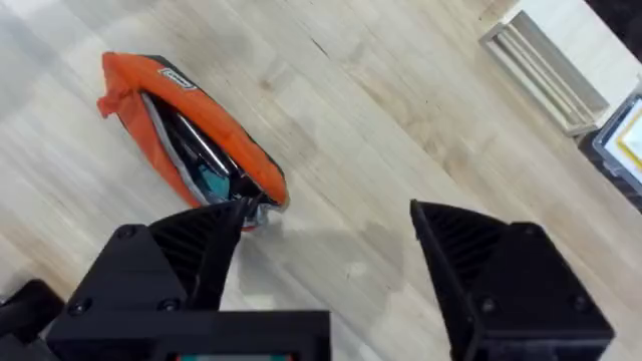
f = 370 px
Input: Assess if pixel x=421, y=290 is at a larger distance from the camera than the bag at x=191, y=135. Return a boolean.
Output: true
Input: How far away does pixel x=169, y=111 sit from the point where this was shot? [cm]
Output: 34.8
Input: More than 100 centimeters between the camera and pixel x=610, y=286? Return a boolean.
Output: false
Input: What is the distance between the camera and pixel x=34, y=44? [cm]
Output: 41.2
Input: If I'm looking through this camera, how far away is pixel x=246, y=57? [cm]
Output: 44.7
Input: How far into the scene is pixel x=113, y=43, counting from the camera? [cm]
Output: 42.5
